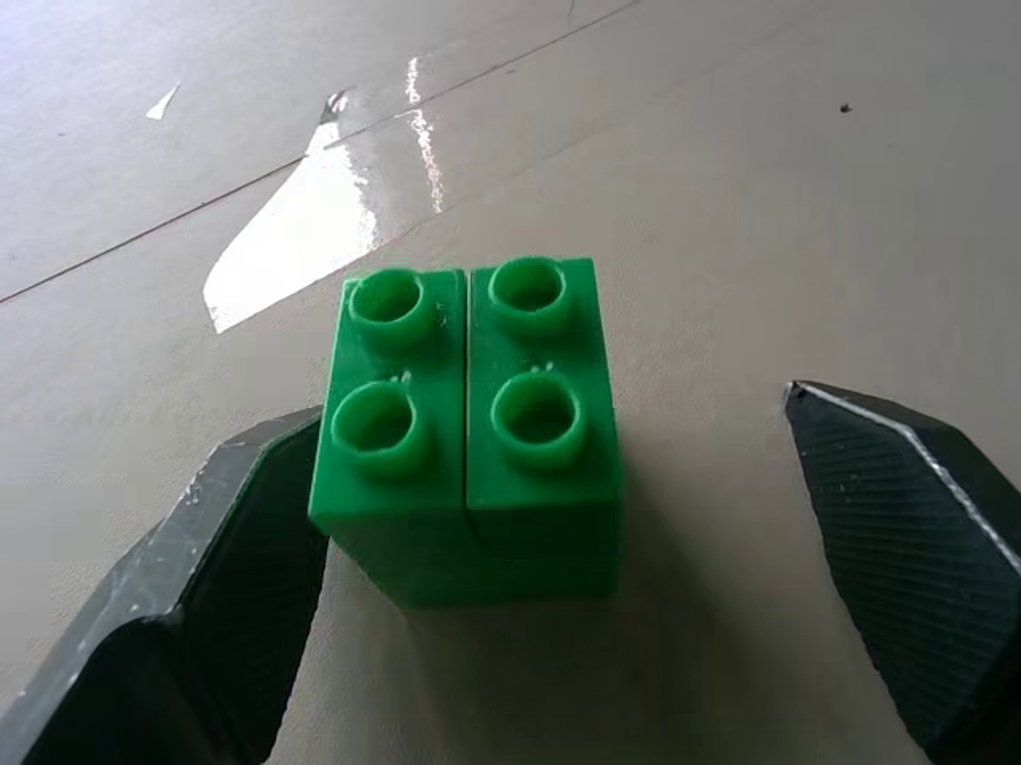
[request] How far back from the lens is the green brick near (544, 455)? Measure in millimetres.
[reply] 67 millimetres from the camera.
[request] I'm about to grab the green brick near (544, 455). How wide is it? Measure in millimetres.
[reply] Something like 16 millimetres.
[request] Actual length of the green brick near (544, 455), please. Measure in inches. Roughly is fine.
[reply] It measures roughly 2 inches.
